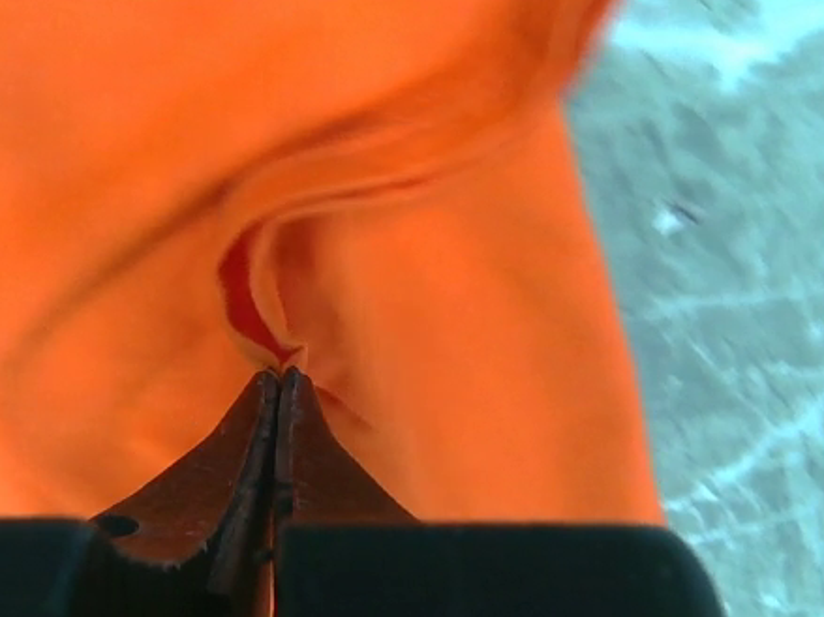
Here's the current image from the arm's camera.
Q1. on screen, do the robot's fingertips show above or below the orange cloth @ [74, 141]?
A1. below

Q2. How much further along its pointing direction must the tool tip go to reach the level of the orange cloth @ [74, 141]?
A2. approximately 4.2cm

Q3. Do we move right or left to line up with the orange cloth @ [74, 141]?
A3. left

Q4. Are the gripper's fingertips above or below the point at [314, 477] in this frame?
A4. above

